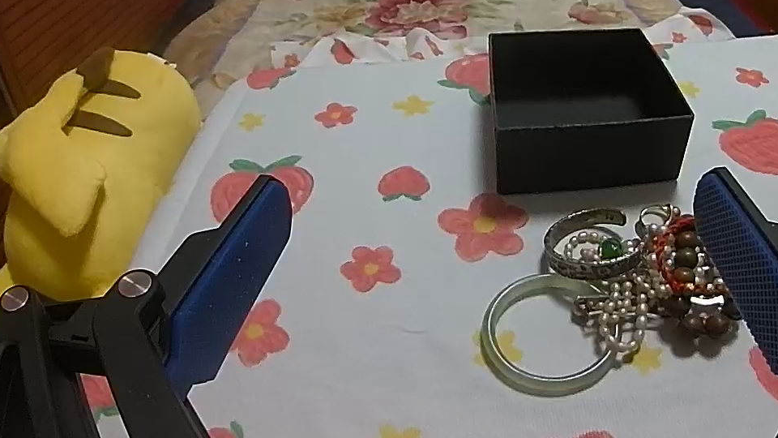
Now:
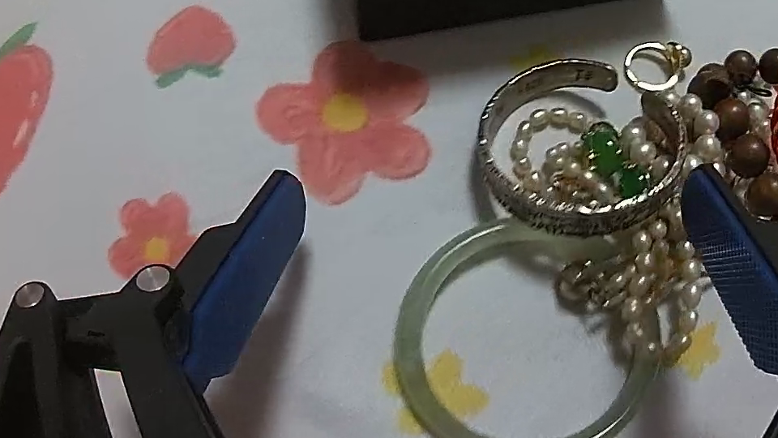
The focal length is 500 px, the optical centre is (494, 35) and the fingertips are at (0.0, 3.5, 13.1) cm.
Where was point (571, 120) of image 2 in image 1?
[599, 238]
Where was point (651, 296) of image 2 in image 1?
[619, 324]
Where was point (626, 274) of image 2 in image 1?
[608, 309]
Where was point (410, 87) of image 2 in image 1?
[519, 217]
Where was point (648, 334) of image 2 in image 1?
[616, 341]
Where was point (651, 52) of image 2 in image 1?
[656, 210]
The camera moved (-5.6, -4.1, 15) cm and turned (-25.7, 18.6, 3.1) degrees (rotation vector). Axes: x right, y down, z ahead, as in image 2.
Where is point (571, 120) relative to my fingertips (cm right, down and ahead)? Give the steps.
In image 1: (599, 238)
Lens distortion: too large to triangulate
Depth by eye ≈ 16.0 cm
Right of the camera = (x - centre x) · depth / focal length = (571 - 494) · 16.0 / 500 = 2.5 cm
Down from the camera = (y - centre y) · depth / focal length = (120 - 35) · 16.0 / 500 = 2.7 cm
Offset = (right, down, depth) - fingertips = (2.5, 2.7, 16.0) - (0.0, 3.5, 13.1) = (2.5, -0.8, 2.9) cm
Would closing now pinch that exact spot? no
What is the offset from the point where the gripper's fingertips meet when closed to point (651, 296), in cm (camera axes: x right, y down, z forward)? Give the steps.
In image 1: (619, 324)
Lens distortion: too large to triangulate
Depth by eye ≈ 11.6 cm
Right of the camera ≈ 4.2 cm
Down from the camera ≈ 7.0 cm
Offset = (right, down, depth) - fingertips = (4.2, 7.0, 11.6) - (0.0, 3.5, 13.1) = (4.2, 3.5, -1.5) cm
Would closing now pinch that exact spot? no
